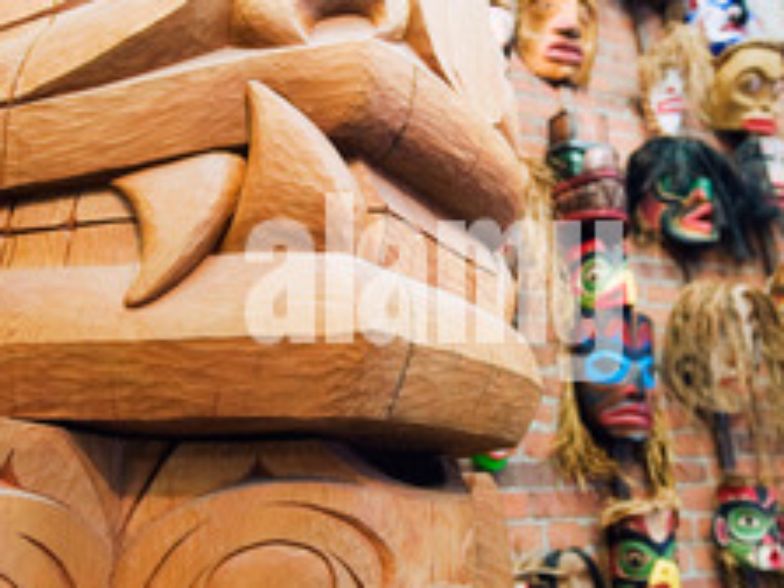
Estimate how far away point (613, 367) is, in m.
1.338
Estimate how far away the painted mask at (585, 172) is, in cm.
142.4
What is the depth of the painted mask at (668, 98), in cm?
173.4
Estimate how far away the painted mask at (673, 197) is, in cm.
161.3
